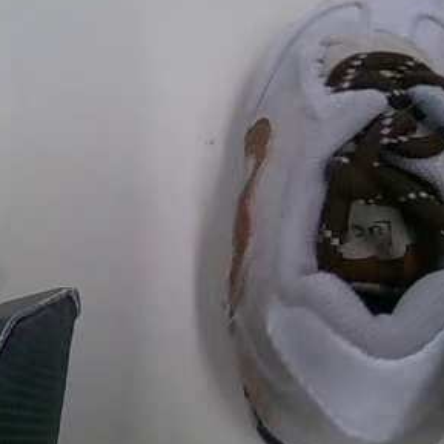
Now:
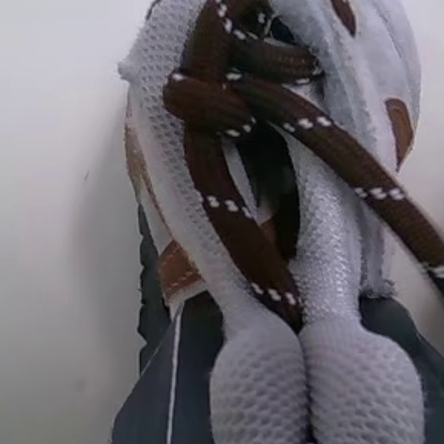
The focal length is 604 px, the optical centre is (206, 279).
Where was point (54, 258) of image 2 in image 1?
[195, 209]
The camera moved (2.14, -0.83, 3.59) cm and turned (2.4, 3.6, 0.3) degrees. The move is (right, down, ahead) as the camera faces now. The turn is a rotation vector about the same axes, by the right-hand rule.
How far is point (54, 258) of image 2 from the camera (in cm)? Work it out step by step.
Same point in image 1: (195, 209)
Lens distortion: small
With the camera's turn undone = (195, 209) rotated by (-2.4, -3.6, -0.3) degrees = (157, 235)
Disparity in x = 157 − 54 = 103 px
Pixels from centre = 157 − 206 = -49 px
Depth = (focal length × move right − pixels from centre × move ahead) ÷ disparity = (604 × 2.14 − (-49) × 3.59) ÷ 103 = (1292.56 − (-175.91)) ÷ 103 = 1468.47 ÷ 103 = 14.3 cm
